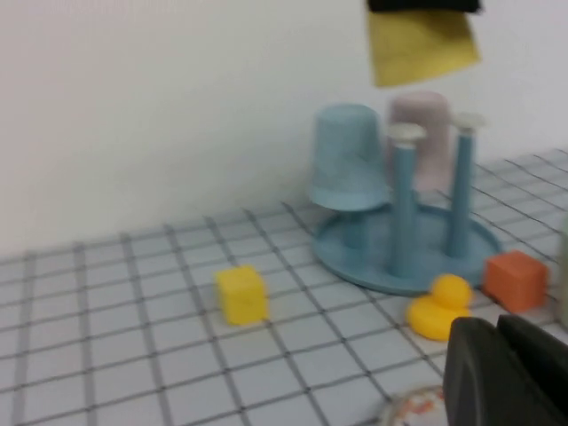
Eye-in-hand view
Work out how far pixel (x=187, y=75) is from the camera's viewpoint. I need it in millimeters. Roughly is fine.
577 millimeters

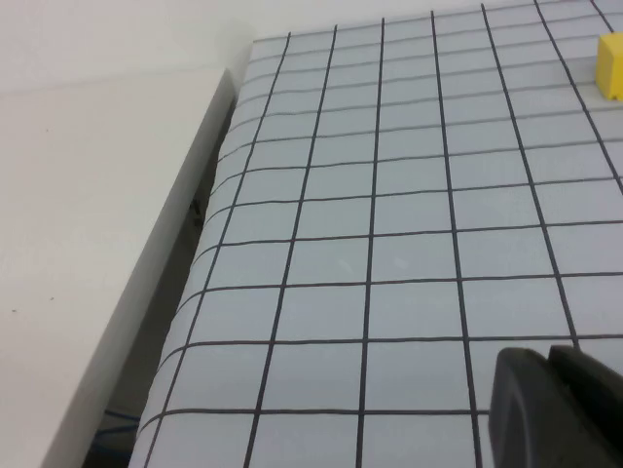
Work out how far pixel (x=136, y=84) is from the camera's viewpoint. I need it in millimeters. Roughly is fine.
673 millimeters

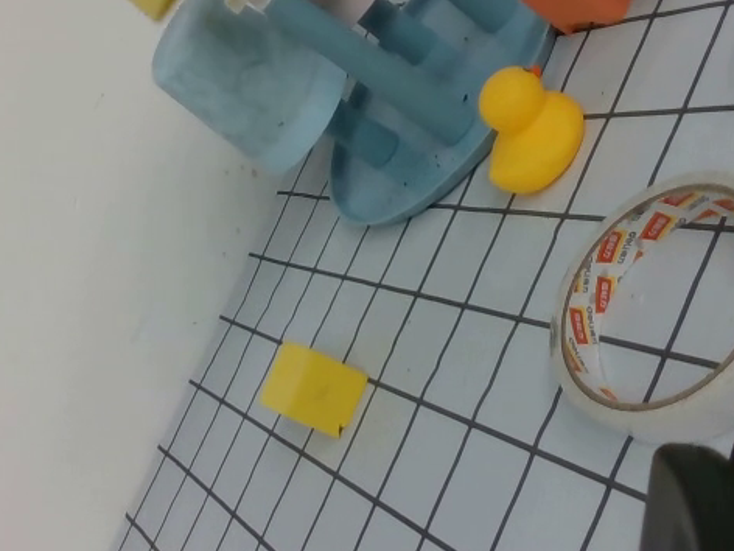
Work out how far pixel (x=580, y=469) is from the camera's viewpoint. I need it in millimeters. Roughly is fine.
338 millimeters

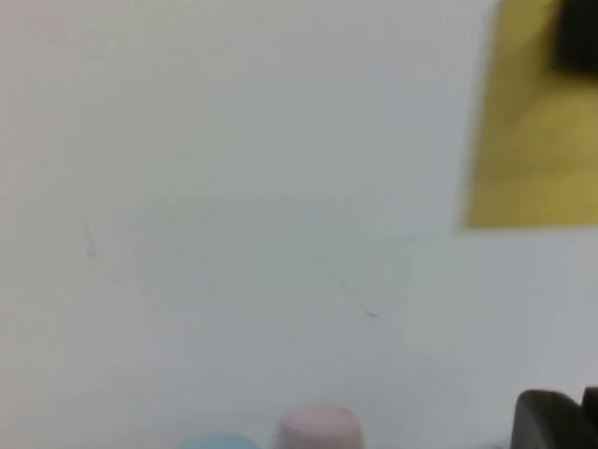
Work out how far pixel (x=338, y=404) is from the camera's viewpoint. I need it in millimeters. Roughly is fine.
694 millimeters

